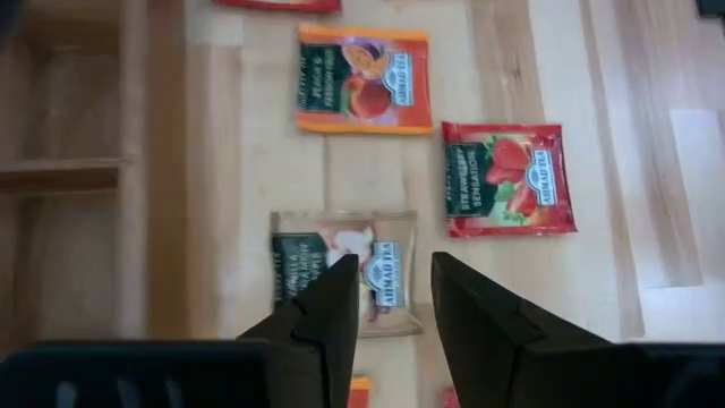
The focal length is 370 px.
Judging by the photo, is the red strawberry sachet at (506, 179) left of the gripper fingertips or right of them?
right
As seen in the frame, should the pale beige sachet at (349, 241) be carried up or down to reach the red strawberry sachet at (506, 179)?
up
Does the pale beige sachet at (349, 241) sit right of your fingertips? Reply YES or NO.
NO
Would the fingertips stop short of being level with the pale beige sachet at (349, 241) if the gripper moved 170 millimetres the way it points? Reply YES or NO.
NO
